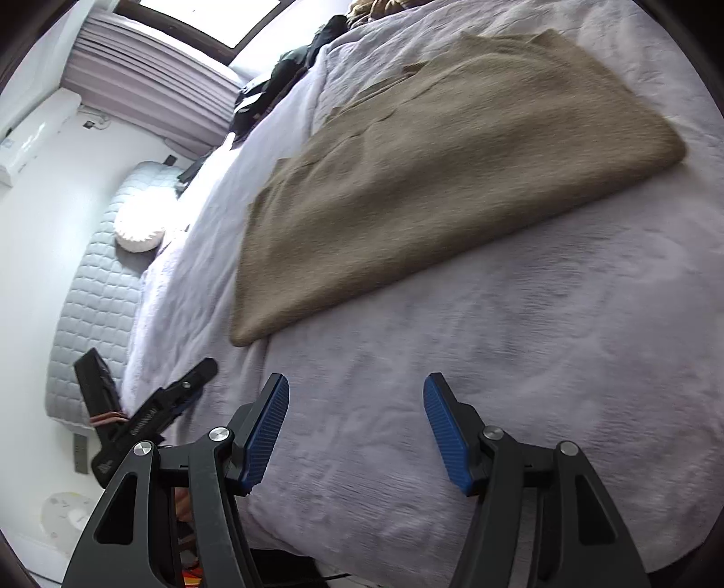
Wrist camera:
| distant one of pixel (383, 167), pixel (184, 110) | pixel (184, 110) |
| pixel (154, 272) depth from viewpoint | 95 cm |
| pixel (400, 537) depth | 10 cm |
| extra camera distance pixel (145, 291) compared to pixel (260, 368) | 72 cm |
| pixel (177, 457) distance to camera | 7 cm |
